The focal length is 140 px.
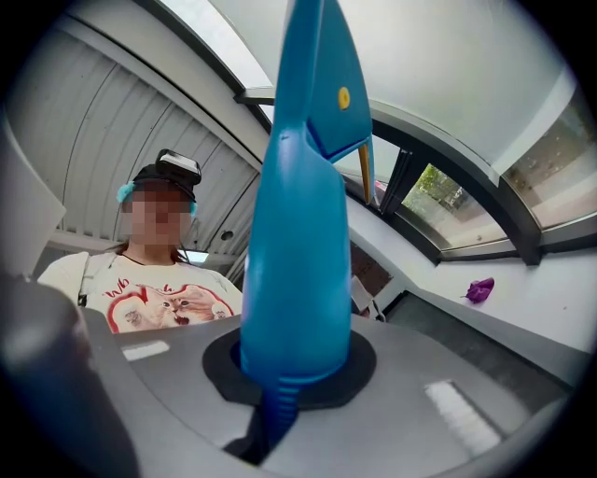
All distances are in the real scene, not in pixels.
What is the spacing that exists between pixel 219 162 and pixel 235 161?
0.23m

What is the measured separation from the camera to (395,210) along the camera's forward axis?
1.00m

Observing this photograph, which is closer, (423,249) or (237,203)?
(423,249)

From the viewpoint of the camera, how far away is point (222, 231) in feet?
7.66

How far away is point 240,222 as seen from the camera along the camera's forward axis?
99.40 inches

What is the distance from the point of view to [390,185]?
2.452 feet

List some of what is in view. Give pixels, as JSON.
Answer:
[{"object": "squeegee", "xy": [304, 214]}]

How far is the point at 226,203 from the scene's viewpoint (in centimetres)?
205.1

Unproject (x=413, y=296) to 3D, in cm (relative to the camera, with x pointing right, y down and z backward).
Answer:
(167.9, 89.7, -159.3)

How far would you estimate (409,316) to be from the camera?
1.51 m

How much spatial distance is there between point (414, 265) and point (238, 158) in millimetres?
2366

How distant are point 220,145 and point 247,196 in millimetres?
962

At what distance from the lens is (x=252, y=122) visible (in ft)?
4.23

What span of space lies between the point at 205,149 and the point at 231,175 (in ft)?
1.73

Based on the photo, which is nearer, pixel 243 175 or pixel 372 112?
pixel 372 112

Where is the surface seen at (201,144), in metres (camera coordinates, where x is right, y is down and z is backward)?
(-1.086, -1.018, -1.260)

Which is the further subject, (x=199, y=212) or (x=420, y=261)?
(x=199, y=212)

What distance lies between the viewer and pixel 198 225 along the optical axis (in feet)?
6.15
